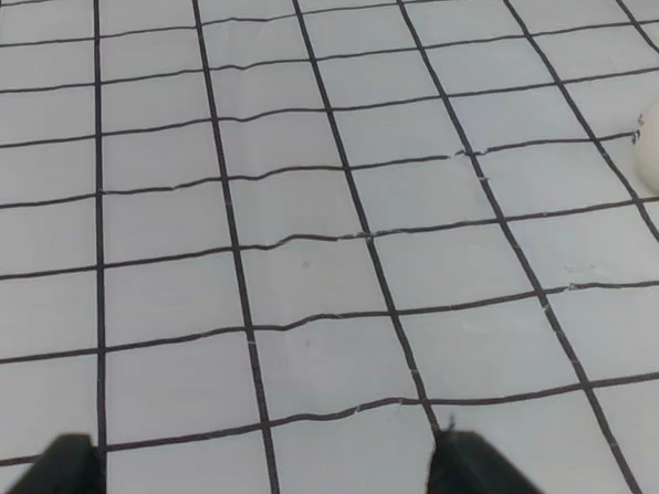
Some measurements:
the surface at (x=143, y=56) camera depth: 43.0 centimetres
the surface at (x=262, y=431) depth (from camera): 28.3 centimetres
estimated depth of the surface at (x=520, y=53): 43.4 centimetres
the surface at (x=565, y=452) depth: 28.1 centimetres
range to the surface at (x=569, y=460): 28.0 centimetres
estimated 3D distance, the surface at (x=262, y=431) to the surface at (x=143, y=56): 20.9 centimetres
